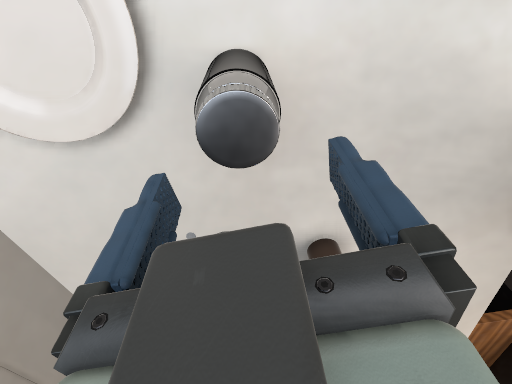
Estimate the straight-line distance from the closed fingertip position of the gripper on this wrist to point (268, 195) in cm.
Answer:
22.8

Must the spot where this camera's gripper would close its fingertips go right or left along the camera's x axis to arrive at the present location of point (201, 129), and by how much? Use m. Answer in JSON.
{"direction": "left", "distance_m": 0.034}

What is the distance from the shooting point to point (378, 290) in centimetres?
6.2

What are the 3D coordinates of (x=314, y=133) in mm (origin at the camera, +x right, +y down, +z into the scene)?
(73, -73, 329)

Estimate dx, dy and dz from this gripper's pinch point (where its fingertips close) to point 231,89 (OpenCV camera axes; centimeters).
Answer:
(-1.2, -5.7, 1.2)

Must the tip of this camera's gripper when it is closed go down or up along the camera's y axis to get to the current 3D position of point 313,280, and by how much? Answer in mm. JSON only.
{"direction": "down", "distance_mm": 33}

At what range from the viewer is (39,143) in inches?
12.49

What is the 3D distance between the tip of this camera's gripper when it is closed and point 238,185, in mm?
213

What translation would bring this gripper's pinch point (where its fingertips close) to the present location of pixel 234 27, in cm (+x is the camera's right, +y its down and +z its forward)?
(-1.7, -15.1, 9.9)

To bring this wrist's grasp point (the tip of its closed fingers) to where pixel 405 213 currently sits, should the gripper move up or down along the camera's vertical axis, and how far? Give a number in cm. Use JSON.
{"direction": "down", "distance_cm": 1.7}

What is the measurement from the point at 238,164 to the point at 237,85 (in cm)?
5.6

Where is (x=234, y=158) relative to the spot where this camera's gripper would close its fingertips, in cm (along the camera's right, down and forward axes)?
(-1.2, -1.5, 3.8)

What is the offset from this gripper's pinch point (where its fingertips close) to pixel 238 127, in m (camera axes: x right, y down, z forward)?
(-0.008, -0.035, 0.024)

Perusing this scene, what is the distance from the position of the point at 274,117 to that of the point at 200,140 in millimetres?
54

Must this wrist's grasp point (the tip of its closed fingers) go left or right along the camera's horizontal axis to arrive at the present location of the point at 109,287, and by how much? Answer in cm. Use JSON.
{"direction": "left", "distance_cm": 4.8}

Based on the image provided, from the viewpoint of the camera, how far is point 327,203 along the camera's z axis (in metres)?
0.399

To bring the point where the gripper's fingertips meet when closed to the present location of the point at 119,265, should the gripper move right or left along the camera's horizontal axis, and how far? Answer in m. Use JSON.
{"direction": "left", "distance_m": 0.048}

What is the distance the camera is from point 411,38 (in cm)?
27.1

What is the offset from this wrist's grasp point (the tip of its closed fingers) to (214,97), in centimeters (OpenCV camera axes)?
(-2.3, -5.1, 1.1)

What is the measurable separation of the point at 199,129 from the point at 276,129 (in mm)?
54
